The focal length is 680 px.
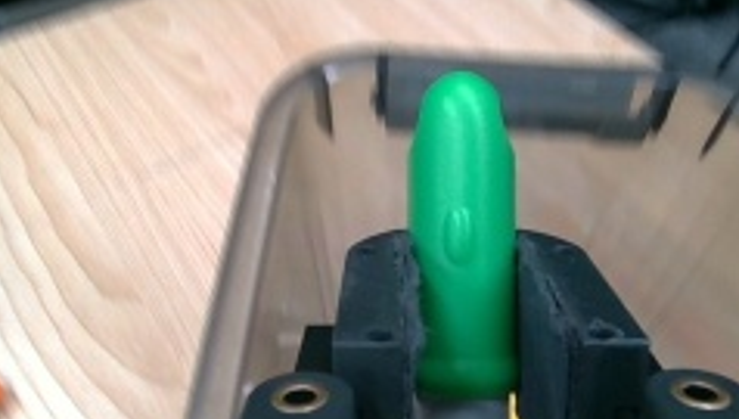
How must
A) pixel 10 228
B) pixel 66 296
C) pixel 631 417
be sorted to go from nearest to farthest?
pixel 631 417, pixel 66 296, pixel 10 228

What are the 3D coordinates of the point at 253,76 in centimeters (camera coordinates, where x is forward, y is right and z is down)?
(40.7, -6.8, -7.9)

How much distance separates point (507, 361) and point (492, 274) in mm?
13

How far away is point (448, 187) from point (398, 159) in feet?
0.464

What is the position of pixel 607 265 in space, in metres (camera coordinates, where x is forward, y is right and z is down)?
(0.271, 0.098, 0.023)

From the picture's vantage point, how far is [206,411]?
0.142 m

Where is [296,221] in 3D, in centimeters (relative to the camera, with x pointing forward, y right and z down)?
(21.0, -2.2, 0.4)

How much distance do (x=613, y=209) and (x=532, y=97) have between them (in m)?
0.061

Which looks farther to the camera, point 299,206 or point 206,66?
point 206,66

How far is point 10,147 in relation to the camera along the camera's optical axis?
36.8 cm

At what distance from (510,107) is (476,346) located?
0.144 meters

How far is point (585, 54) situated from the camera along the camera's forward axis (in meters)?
0.426

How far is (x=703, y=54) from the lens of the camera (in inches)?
57.54

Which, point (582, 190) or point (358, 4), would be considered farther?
point (358, 4)

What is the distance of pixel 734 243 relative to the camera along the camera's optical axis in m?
0.217

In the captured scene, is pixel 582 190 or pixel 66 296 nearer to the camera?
pixel 582 190

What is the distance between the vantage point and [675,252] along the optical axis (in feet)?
0.797

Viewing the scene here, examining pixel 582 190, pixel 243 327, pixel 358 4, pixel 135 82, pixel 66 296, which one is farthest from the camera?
pixel 358 4

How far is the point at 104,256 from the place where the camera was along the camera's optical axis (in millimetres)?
324

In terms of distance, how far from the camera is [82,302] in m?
0.308

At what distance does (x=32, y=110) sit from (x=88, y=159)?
0.176 ft

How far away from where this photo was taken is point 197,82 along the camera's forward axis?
1.320 feet
